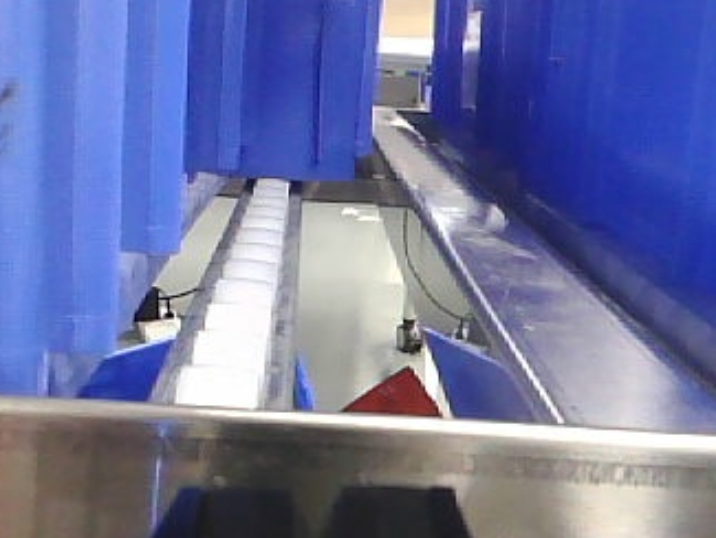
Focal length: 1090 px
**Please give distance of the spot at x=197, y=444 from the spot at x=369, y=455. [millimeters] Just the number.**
34

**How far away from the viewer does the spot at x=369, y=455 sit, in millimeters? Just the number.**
203

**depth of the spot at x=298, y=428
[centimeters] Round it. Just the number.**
19

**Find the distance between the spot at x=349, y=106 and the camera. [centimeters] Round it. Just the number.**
73

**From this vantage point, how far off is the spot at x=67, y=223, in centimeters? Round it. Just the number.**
26

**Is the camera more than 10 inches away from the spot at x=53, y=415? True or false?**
false

